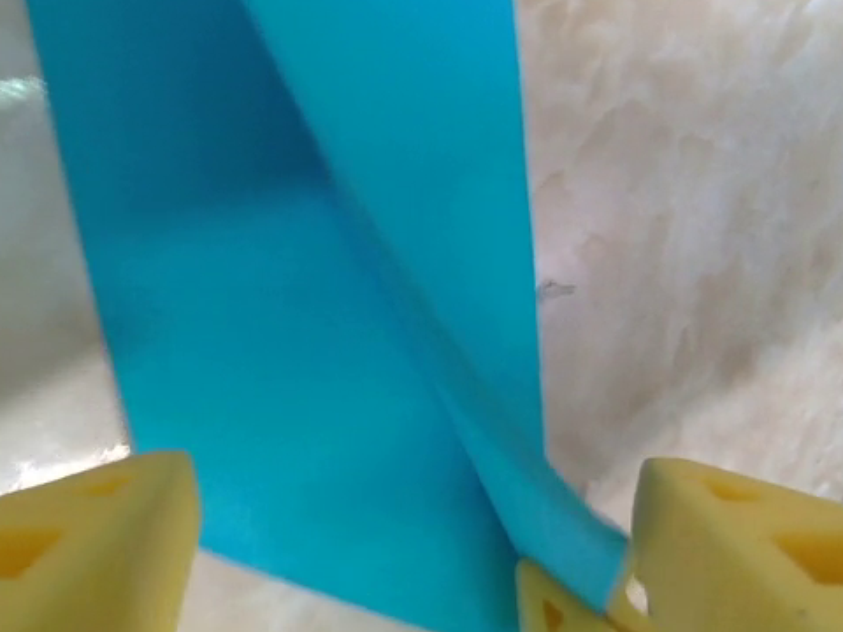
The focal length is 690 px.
Should the TCP slide left or right to align with the blue paper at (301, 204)? Answer: Left, as far as I can tell.
What distance along the pointing axis separates the jaws from the blue paper? Answer: 4.8 cm from the fingertips.
